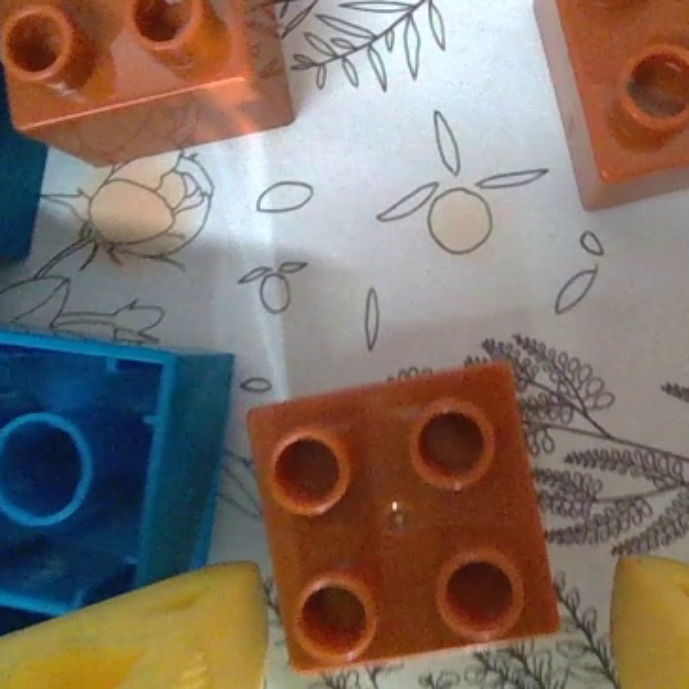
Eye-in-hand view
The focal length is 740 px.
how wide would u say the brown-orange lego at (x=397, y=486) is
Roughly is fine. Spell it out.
three centimetres
